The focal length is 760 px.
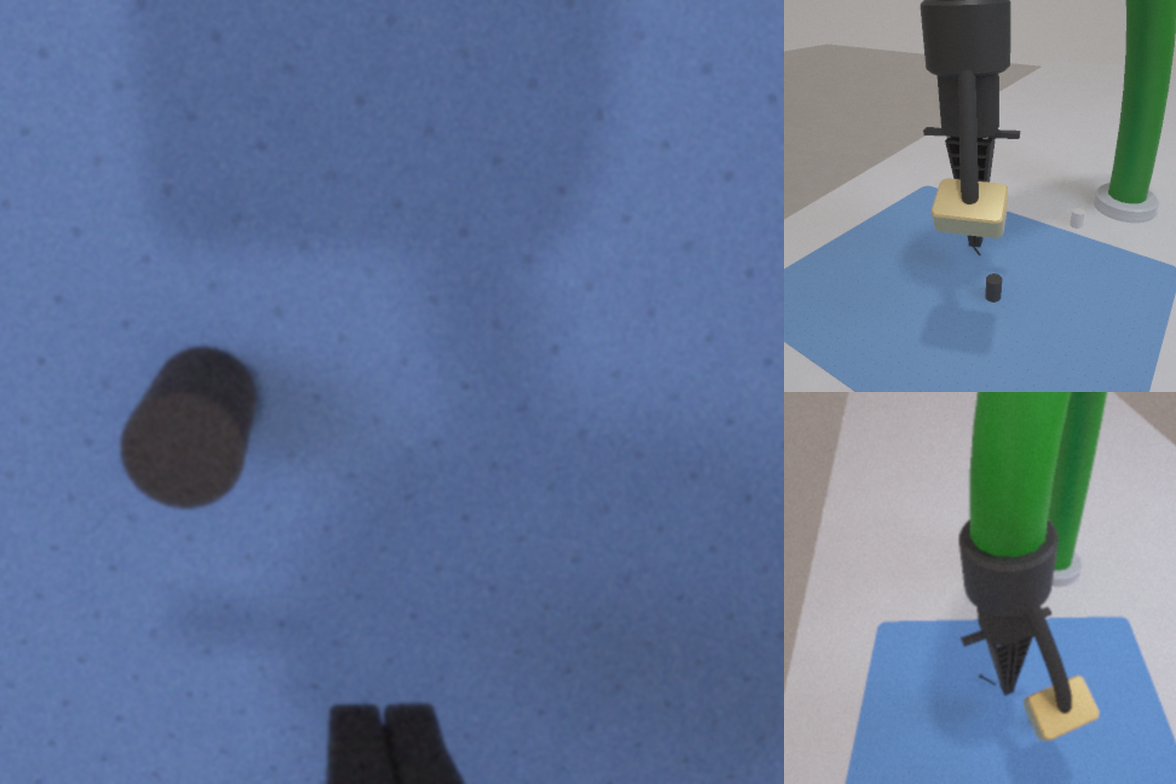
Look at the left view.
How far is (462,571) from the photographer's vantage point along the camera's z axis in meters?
0.138

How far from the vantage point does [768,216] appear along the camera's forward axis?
12.4 cm

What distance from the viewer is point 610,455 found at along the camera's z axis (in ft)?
0.439

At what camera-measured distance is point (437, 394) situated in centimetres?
12.7

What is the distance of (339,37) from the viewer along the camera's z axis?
110 millimetres

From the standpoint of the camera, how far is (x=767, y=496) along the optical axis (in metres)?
0.139

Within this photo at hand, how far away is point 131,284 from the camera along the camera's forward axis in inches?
4.59

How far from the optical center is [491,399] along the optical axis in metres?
0.129

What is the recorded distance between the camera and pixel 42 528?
0.127 metres
